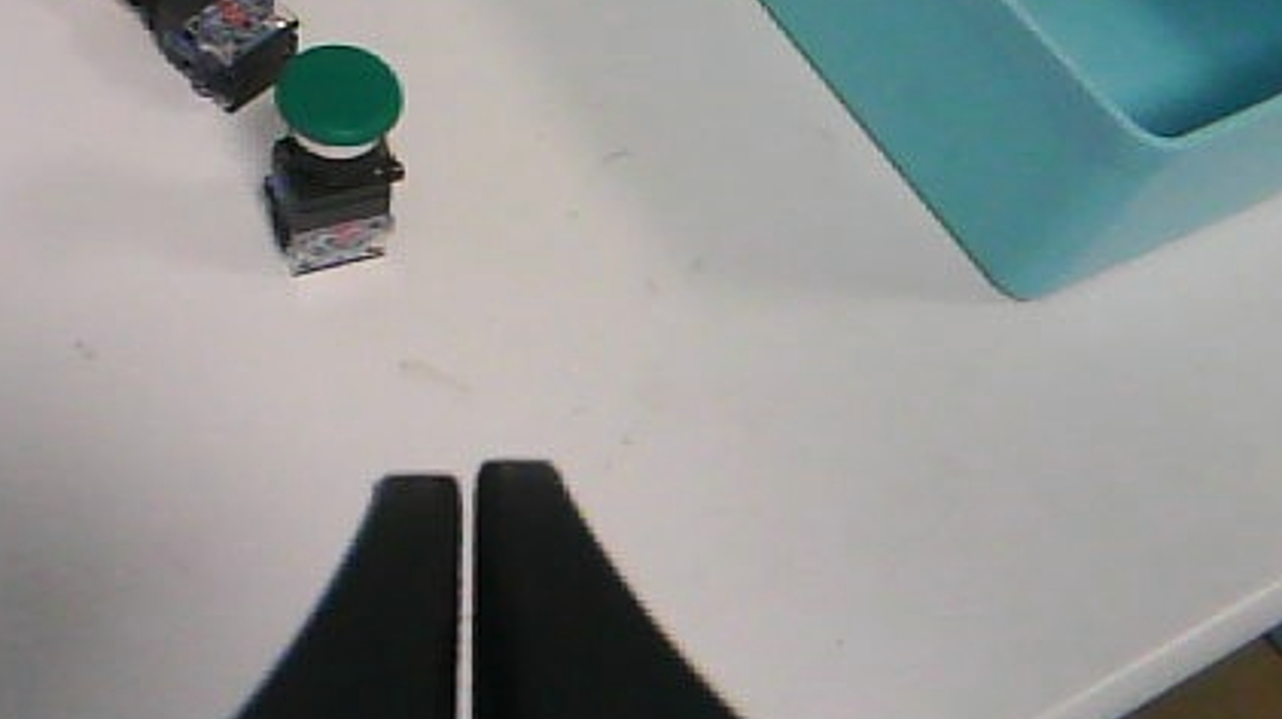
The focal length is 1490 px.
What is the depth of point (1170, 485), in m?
0.49
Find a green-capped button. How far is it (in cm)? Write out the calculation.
Location: (339, 99)
Edges: (275, 97), (400, 97)
Apparent span = 400 − 275 = 125 px
Real span ≈ 3.7 cm
Depth = focal length × real span ÷ apparent span = 1490 × 3.7 ÷ 125 = 44.1 cm
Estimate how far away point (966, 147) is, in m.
0.51
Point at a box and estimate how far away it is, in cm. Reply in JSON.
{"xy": [1274, 19], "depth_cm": 62.6}
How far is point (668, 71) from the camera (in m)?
0.56
